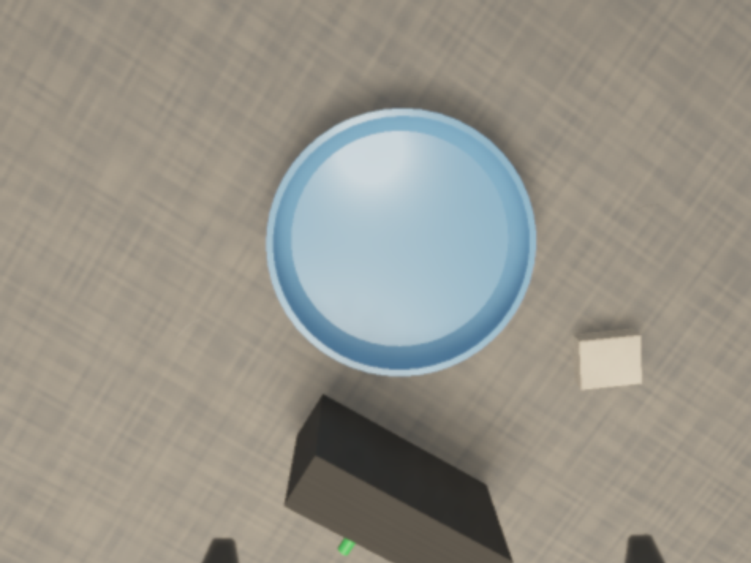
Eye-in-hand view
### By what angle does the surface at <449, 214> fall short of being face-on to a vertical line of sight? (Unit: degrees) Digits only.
0

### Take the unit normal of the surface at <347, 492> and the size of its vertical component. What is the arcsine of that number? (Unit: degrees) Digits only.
90

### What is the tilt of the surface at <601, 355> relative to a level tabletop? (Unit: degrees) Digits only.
0

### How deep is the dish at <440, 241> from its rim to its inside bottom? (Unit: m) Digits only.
0.017

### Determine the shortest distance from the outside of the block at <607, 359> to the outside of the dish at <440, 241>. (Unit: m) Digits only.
0.040

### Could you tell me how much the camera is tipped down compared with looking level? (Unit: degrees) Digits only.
78

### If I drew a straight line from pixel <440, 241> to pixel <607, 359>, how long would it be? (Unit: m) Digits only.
0.108

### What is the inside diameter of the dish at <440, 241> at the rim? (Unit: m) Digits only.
0.127

